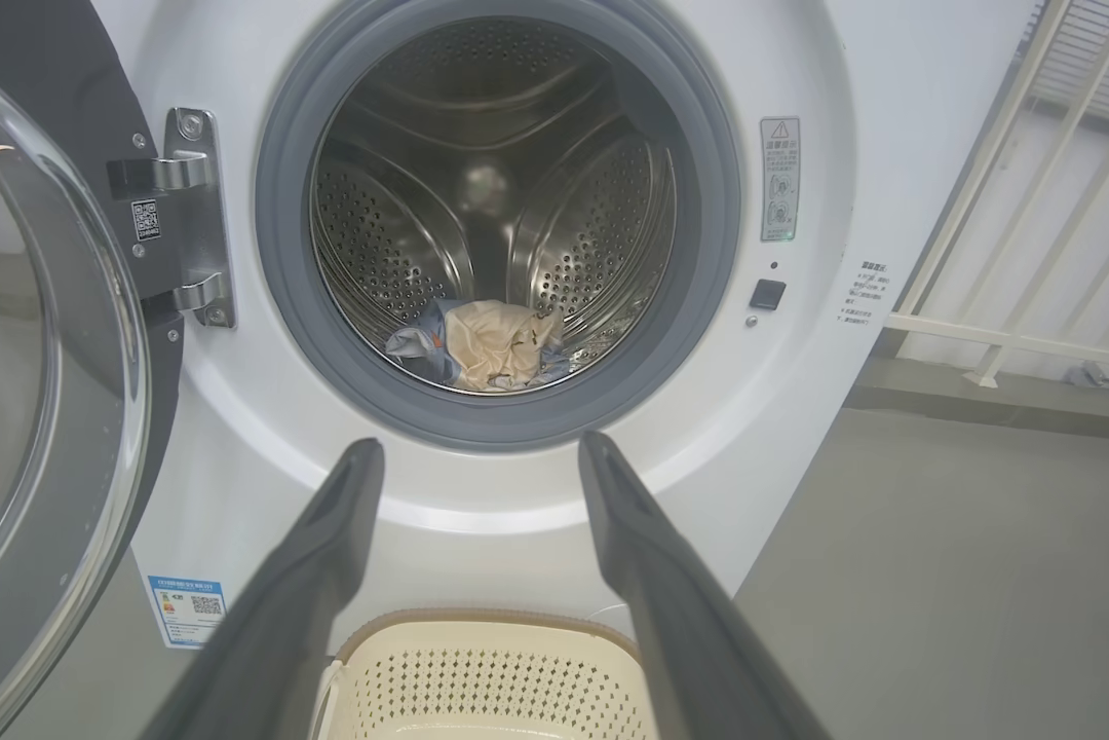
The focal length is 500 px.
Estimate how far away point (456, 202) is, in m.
0.602
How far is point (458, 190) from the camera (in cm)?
59.5
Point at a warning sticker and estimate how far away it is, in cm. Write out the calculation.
Pixel: (778, 177)
Edge pixels: (780, 117), (780, 241)
Size in the image = 241 - 117 = 124 px
Real size ≈ 7.8 cm
Distance = focal length · real size / size in the image = 500 · 7.8 / 124 = 31.5 cm
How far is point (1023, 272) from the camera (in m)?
1.041
